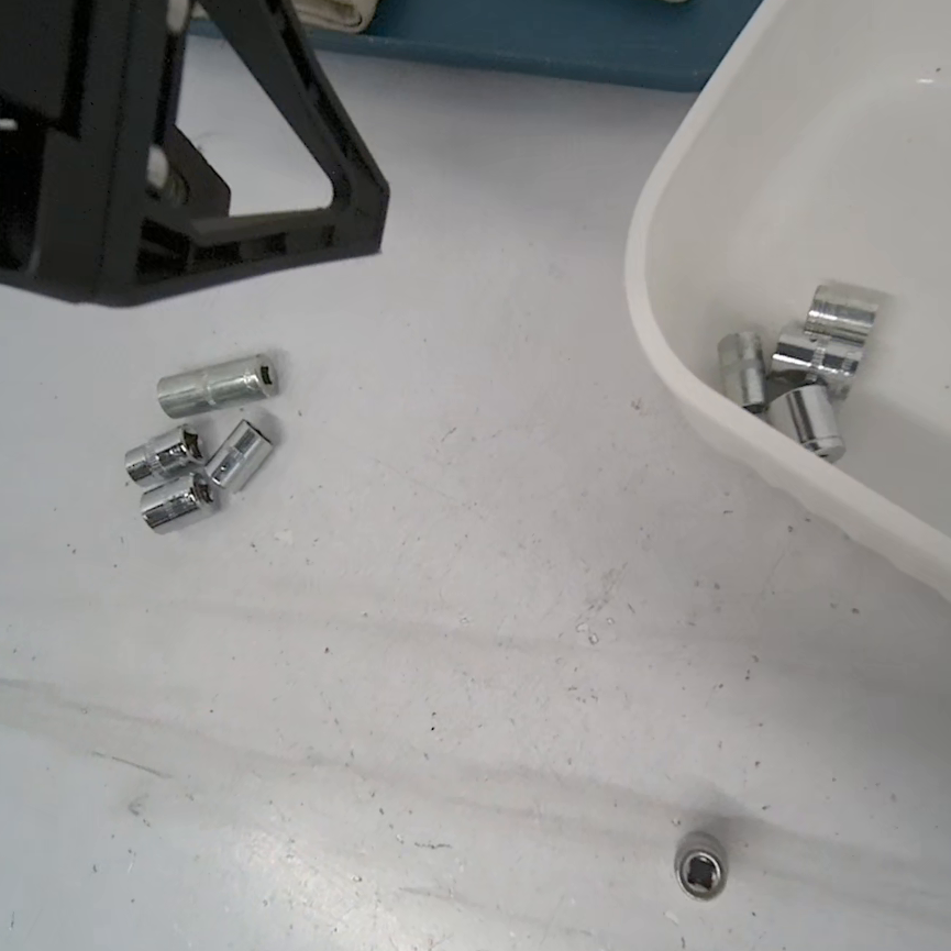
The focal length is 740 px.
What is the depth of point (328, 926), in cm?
26.6
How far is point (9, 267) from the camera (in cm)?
11.5
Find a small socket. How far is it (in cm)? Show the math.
Location: (167, 453)
Edge pixels: (125, 470), (200, 443)
Span in pixels = √((200 − 125)² + (470 − 443)²) = 80 px
True span ≈ 3.4 cm
Depth = focal length × true span / span in pixels = 740 × 3.4 / 80 = 31.4 cm
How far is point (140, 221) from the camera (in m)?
0.12
